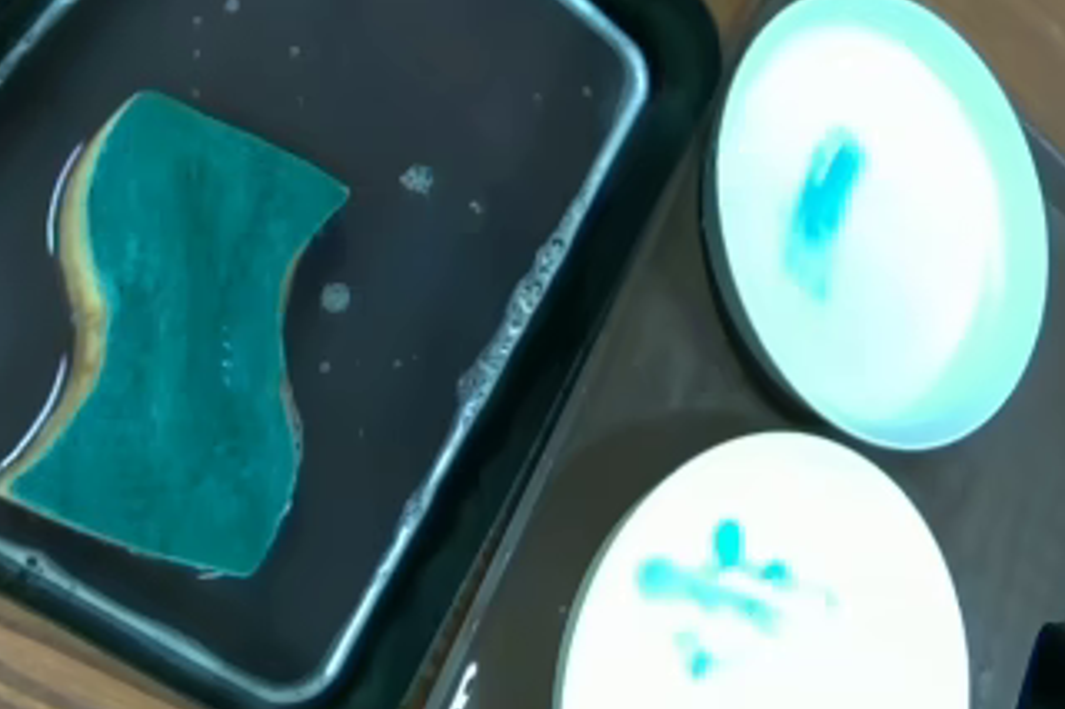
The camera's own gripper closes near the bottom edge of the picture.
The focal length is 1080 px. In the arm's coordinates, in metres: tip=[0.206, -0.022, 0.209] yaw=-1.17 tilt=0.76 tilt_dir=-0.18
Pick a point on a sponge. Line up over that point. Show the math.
Sponge: pixel (158, 464)
Spot straight below the gripper: (109, 543)
Error right in the picture ≈ 0.010 m
Error up in the picture ≈ 0.019 m
Picture right, in the arm's axes = (cos(yaw), sin(yaw)) = (cos(-1.17), sin(-1.17)) = (0.390, -0.921)
Picture up, in the arm's axes = (-sin(yaw), cos(yaw)) = (0.921, 0.390)
Move = error right × picture right + error up × picture up = 0.010 × (0.390, -0.921) + 0.019 × (0.921, 0.390) = (0.021, -0.002) m
Goal = tip + move = (0.206, -0.022) + (0.021, -0.002) = (0.227, -0.024) m
Distance to move = √(0.021² + (-0.002)²) = 0.021 m
Lined up already (within 0.02 m)? 0.021 ≥ 0.02, so no
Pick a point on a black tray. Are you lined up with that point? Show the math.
Black tray: pixel (490, 44)
Spot straight below the gripper: (109, 543)
Error right in the picture ≈ 0.116 m
Error up in the picture ≈ 0.159 m
Picture right, in the arm's axes = (cos(yaw), sin(yaw)) = (cos(-1.17), sin(-1.17)) = (0.390, -0.921)
Picture up, in the arm's axes = (-sin(yaw), cos(yaw)) = (0.921, 0.390)
Move = error right × picture right + error up × picture up = 0.116 × (0.390, -0.921) + 0.159 × (0.921, 0.390) = (0.192, -0.045) m
Goal = tip + move = (0.206, -0.022) + (0.192, -0.045) = (0.398, -0.067) m
Distance to move = √(0.192² + (-0.045)²) = 0.197 m
Lined up (within 0.02 m)? 0.197 ≥ 0.02, so no
